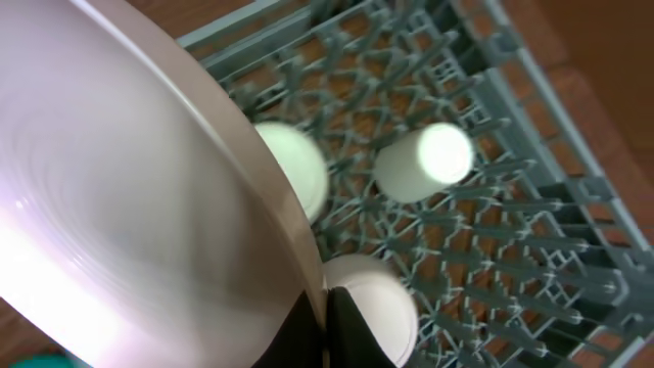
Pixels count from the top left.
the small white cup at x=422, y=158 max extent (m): 0.104
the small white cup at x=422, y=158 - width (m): 0.061
